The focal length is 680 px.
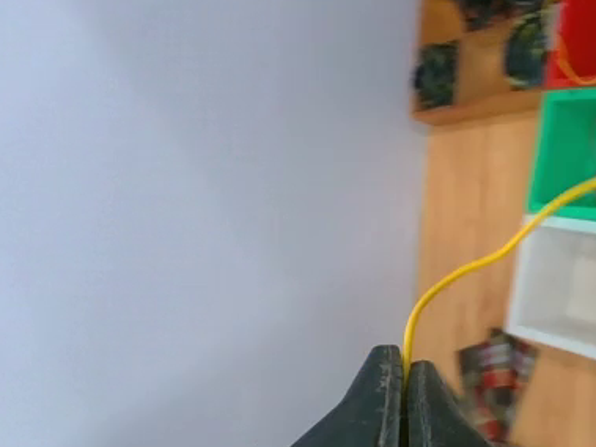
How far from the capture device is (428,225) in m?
0.892

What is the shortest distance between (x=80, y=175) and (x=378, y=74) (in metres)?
0.387

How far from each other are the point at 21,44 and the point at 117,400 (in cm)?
35.0

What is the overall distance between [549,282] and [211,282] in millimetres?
363

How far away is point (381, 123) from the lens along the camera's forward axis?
0.886m

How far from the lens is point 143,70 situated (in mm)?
740

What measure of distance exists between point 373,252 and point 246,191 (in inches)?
7.45

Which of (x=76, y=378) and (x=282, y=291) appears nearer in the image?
(x=76, y=378)

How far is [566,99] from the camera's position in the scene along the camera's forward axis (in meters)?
0.626

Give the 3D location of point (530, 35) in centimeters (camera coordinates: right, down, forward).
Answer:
(24.6, -20.0, 70.5)

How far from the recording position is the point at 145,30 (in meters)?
0.743

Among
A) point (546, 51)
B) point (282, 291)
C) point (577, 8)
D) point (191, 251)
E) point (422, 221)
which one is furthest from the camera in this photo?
point (422, 221)

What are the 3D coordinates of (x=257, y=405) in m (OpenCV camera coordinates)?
(-0.045, 0.209, 0.786)

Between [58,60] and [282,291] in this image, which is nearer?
[58,60]

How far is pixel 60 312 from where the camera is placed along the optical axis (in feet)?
2.266

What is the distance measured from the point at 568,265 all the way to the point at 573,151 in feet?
0.383

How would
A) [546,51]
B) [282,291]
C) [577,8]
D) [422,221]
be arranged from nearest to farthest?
1. [577,8]
2. [546,51]
3. [282,291]
4. [422,221]

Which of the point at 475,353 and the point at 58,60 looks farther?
the point at 475,353

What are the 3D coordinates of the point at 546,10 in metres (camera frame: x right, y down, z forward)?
(0.257, -0.221, 0.688)

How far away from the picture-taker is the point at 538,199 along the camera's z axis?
0.640 meters

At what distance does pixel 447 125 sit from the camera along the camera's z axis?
0.886 m

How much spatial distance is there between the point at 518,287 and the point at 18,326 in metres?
0.475

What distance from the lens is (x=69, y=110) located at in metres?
0.705
